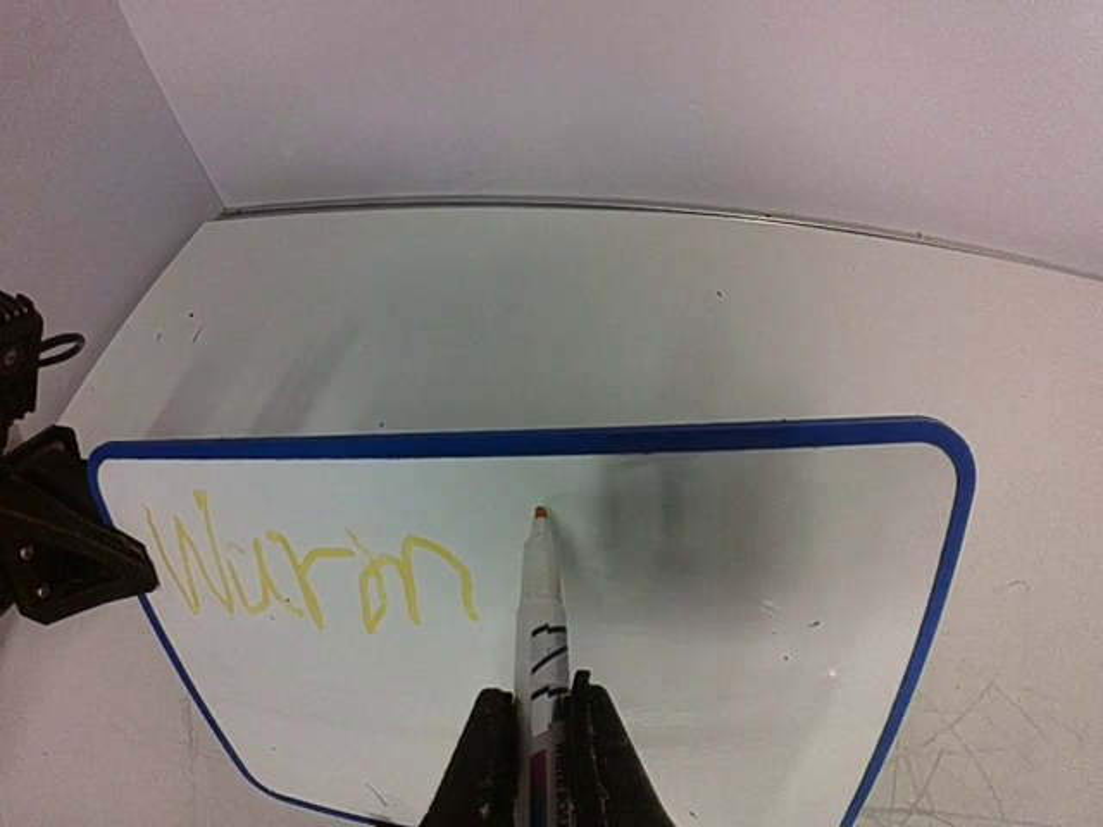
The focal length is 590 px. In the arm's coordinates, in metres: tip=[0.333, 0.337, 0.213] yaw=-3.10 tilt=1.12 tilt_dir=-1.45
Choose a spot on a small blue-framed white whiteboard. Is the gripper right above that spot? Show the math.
Small blue-framed white whiteboard: at (760, 567)
Going straight down, the gripper lands at: (618, 768)
Offset right in the picture ≈ 0.051 m
Offset up in the picture ≈ 0.041 m
Picture right, in the arm's axes = (cos(yaw), sin(yaw)) = (cos(-3.10), sin(-3.10)) = (-0.999, -0.042)
Picture up, in the arm's axes = (-sin(yaw), cos(yaw)) = (0.042, -0.999)
Move = offset right × picture right + offset up × picture up = 0.051 × (-0.999, -0.042) + 0.041 × (0.042, -0.999) = (-0.049, -0.043) m
Goal = tip + move = (0.333, 0.337) + (-0.049, -0.043) = (0.284, 0.294) m
Distance to move = √((-0.049)² + (-0.043)²) = 0.065 m
Lined up (within 0.02 m)? 0.065 ≥ 0.02, so no
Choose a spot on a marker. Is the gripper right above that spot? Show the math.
Marker: at (542, 667)
Going straight down, the gripper lands at: (618, 768)
Offset right in the picture ≈ -0.002 m
Offset up in the picture ≈ 0.007 m
Picture right, in the arm's axes = (cos(yaw), sin(yaw)) = (cos(-3.10), sin(-3.10)) = (-0.999, -0.042)
Picture up, in the arm's axes = (-sin(yaw), cos(yaw)) = (0.042, -0.999)
Move = offset right × picture right + offset up × picture up = -0.002 × (-0.999, -0.042) + 0.007 × (0.042, -0.999) = (0.002, -0.007) m
Goal = tip + move = (0.333, 0.337) + (0.002, -0.007) = (0.335, 0.330) m
Distance to move = √(0.002² + (-0.007)²) = 0.007 m
Lined up (within 0.02 m)? 0.007 < 0.02, so yes
